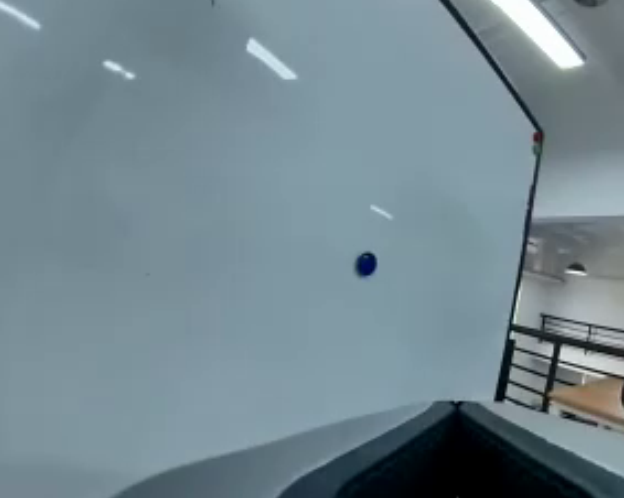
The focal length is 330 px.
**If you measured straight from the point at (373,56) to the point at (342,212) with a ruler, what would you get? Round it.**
8 in

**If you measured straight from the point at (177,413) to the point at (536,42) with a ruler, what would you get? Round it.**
91 in

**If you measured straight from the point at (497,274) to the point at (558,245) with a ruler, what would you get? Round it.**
237 in

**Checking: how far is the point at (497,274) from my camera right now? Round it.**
24 in

